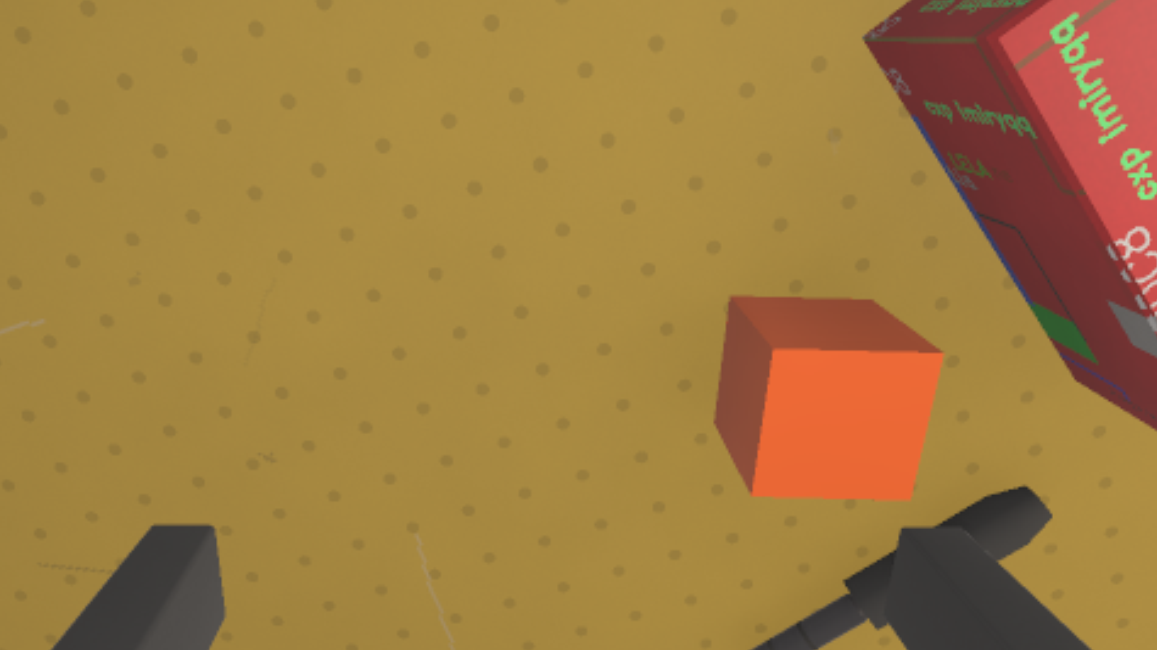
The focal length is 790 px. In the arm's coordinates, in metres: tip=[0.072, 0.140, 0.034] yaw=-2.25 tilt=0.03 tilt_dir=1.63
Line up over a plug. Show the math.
Plug: pixel (868, 585)
Spot straight below the gripper: (547, 426)
Gap right in the picture ≈ 0.067 m
Gap up in the picture ≈ -0.031 m
Picture right, in the arm's axes = (cos(yaw), sin(yaw)) = (cos(-2.25), sin(-2.25)) = (-0.628, -0.778)
Picture up, in the arm's axes = (-sin(yaw), cos(yaw)) = (0.778, -0.628)
Move = gap right * picture right + gap up * picture up = 0.067 * (-0.628, -0.778) + (-0.031) * (0.778, -0.628) = (-0.066, -0.033) m
New position = tip + move = (0.072, 0.140) + (-0.066, -0.033) = (0.006, 0.107) m
Distance to move = sqrt((-0.066)^2 + (-0.033)^2) = 0.074 m
Lined up before the move (within 0.02 m)? 0.074 >= 0.02, so no
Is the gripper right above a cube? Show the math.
Cube: pixel (824, 398)
Spot straight below the gripper: (547, 426)
Gap right in the picture ≈ 0.043 m
Gap up in the picture ≈ 0.020 m
Picture right, in the arm's axes = (cos(yaw), sin(yaw)) = (cos(-2.25), sin(-2.25)) = (-0.628, -0.778)
Picture up, in the arm's axes = (-sin(yaw), cos(yaw)) = (0.778, -0.628)
Move = gap right * picture right + gap up * picture up = 0.043 * (-0.628, -0.778) + 0.020 * (0.778, -0.628) = (-0.011, -0.046) m
New position = tip + move = (0.072, 0.140) + (-0.011, -0.046) = (0.061, 0.094) m
Distance to move = sqrt((-0.011)^2 + (-0.046)^2) = 0.047 m
Lined up (within 0.02 m)? 0.047 >= 0.02, so no
